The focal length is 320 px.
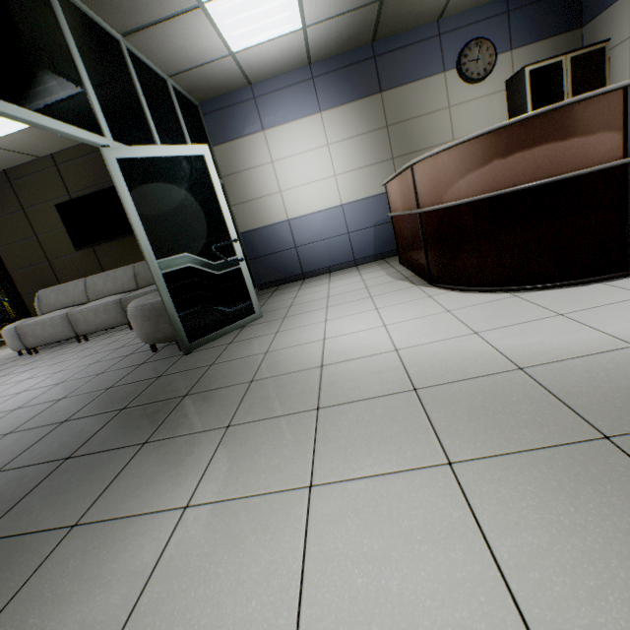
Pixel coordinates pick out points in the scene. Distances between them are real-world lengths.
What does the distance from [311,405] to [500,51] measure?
20.3 ft

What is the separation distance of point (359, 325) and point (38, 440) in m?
2.47

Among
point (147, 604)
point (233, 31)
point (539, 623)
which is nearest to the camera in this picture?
point (539, 623)

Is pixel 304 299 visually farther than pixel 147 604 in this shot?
Yes

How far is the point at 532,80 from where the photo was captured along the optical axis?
4445 mm

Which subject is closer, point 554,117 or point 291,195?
point 554,117

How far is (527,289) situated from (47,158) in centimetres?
766

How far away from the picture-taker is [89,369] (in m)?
3.70

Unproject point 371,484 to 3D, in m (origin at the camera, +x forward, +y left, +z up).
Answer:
(1.09, -0.20, -0.59)

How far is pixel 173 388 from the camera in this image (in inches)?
95.7

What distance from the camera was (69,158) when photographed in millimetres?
5641

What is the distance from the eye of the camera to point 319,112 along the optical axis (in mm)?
5195

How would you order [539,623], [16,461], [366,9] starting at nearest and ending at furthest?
[539,623], [16,461], [366,9]

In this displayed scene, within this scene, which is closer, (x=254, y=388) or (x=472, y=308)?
(x=254, y=388)

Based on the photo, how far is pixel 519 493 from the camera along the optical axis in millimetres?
925

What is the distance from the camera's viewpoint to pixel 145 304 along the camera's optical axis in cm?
326

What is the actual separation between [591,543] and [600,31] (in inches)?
263

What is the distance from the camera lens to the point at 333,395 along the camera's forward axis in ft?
5.65

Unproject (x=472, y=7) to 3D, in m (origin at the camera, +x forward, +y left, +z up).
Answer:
(4.65, -2.33, 4.54)

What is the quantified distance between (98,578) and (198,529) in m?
0.32

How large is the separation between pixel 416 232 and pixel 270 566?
3223 mm

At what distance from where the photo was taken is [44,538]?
1.26 metres

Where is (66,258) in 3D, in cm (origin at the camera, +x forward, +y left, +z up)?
(617, 487, 111)
